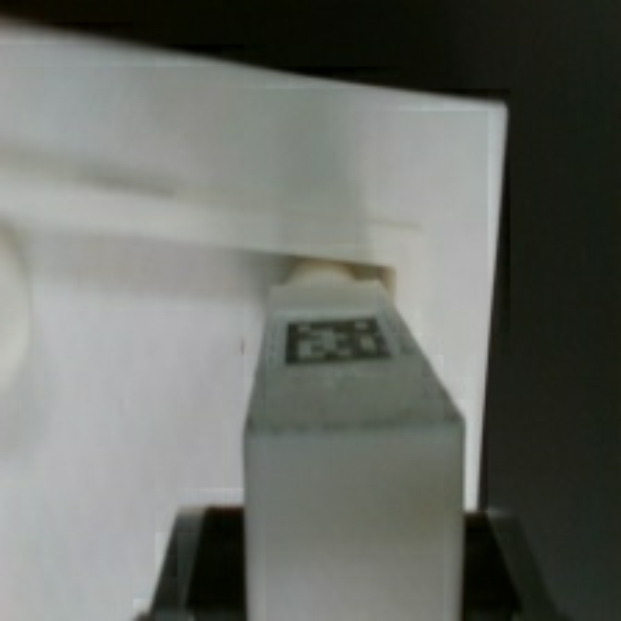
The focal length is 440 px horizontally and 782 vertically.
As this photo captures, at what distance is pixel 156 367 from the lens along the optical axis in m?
0.15

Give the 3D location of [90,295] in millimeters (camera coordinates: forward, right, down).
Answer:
(149, -76, -2)

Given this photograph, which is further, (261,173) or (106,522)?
(106,522)

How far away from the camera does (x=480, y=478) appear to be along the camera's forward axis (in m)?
0.16

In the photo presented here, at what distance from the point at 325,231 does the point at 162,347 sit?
2.62 inches

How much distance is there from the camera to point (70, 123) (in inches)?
4.63

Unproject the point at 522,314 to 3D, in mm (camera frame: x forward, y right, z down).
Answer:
(150, 71, 2)

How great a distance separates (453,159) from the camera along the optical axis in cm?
11.7

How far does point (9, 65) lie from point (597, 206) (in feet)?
0.58

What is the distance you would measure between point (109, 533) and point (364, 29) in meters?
0.13

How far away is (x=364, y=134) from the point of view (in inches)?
4.58

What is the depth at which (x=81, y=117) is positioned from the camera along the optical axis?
11.7cm

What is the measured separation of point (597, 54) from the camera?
140 millimetres

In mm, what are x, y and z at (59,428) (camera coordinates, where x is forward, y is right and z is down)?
(155, -90, 24)

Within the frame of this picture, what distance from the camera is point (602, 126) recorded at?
142mm

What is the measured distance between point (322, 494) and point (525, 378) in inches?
4.50

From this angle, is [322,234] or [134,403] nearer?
[322,234]

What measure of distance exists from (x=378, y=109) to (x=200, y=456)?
0.298 ft

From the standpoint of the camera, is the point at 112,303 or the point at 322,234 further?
the point at 112,303

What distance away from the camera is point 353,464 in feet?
0.20

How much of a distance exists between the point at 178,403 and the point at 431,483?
11.0cm
